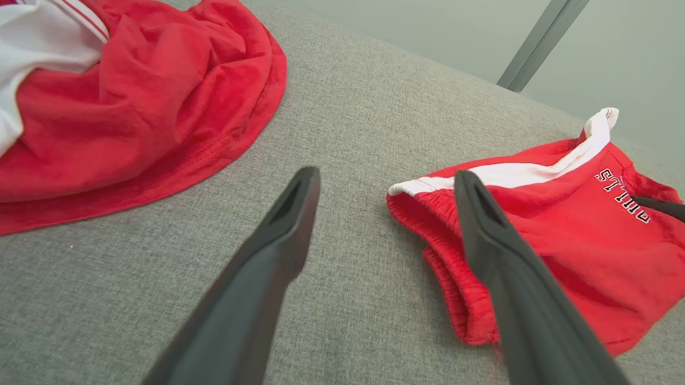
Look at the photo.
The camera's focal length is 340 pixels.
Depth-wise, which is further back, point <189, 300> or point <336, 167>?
That's point <336, 167>.
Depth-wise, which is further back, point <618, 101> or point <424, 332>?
That's point <618, 101>.
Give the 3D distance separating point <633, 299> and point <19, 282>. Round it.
Estimated: 0.29 m.
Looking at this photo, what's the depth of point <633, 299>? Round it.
Estimated at 0.17 m.
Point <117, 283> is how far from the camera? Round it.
0.15 m, roughly.
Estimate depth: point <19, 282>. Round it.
0.14 m, roughly.
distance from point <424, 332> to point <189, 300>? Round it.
Estimated: 0.11 m.
